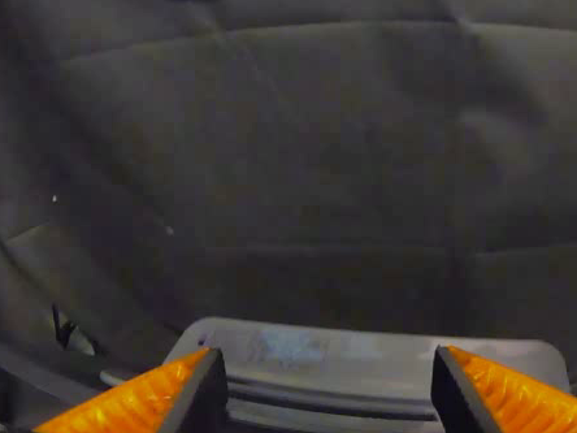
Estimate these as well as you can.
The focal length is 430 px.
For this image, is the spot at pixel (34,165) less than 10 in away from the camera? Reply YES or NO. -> NO
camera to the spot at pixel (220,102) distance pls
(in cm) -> 57.8 cm
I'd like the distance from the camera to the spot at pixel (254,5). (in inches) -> 19.6 in
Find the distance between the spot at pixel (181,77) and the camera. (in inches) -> 22.3 in
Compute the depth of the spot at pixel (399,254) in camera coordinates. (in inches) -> 26.2 in
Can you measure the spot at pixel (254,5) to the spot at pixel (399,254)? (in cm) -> 48.0 cm
